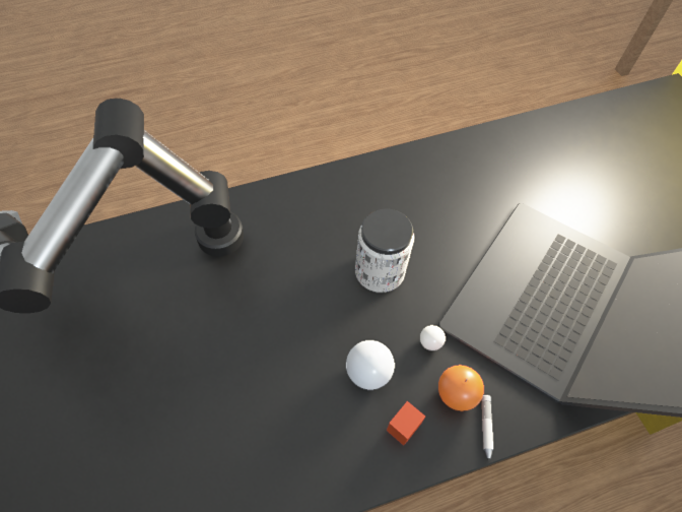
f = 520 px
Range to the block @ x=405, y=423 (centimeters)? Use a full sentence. Judging by eye, the block @ x=405, y=423 is 76.2 cm from the camera.
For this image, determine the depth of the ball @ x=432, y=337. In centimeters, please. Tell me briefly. From the lens, the ball @ x=432, y=337 is about 84.0 cm away.
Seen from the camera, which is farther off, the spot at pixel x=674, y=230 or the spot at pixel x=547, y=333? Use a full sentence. Seen from the camera, of the spot at pixel x=674, y=230 and the spot at pixel x=547, y=333 the further one is the spot at pixel x=674, y=230.
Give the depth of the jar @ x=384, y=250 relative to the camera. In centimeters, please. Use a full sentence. The range from the camera to the jar @ x=384, y=250 is 81.0 cm.
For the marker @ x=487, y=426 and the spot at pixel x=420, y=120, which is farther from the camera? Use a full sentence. Comparing how far the marker @ x=487, y=426 and the spot at pixel x=420, y=120 are from the camera, the farther is the spot at pixel x=420, y=120.
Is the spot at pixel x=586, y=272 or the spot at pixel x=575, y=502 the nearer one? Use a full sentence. Of the spot at pixel x=586, y=272 and the spot at pixel x=575, y=502, the camera is closer to the spot at pixel x=586, y=272.
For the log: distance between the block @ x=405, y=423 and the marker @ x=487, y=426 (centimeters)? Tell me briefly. The block @ x=405, y=423 and the marker @ x=487, y=426 are 13.1 cm apart.
